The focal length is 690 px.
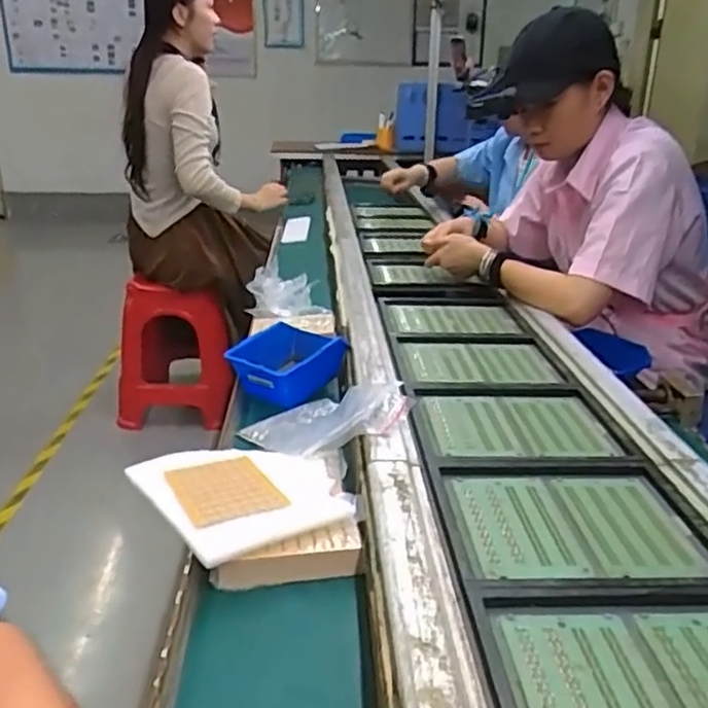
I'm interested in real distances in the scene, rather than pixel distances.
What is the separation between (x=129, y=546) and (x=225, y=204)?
0.959 metres

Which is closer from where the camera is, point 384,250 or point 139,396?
point 384,250

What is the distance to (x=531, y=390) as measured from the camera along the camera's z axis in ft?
2.682

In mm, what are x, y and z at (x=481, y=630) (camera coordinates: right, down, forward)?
(85, 186, 466)

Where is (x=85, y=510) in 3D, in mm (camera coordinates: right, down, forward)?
(-746, 437, 1927)

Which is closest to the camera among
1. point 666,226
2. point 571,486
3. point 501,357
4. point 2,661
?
point 2,661

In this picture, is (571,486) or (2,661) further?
(571,486)

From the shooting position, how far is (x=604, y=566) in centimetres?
54.4

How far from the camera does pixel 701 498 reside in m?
0.606

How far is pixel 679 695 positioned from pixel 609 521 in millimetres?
187

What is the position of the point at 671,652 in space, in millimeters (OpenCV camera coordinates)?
(207, 195, 451)

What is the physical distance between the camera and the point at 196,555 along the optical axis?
0.567 metres

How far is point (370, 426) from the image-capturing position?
705 millimetres

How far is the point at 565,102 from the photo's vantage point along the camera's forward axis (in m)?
1.080

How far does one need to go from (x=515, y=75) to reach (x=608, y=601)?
0.912 m

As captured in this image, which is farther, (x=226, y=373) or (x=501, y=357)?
(x=226, y=373)

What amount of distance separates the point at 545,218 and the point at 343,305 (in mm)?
472

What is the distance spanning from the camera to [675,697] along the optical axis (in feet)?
1.380

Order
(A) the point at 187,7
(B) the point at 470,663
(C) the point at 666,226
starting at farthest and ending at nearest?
1. (A) the point at 187,7
2. (C) the point at 666,226
3. (B) the point at 470,663

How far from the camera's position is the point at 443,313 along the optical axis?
111.8cm

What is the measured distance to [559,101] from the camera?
42.00 inches

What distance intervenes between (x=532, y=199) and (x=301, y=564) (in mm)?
962

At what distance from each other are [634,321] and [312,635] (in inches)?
35.21
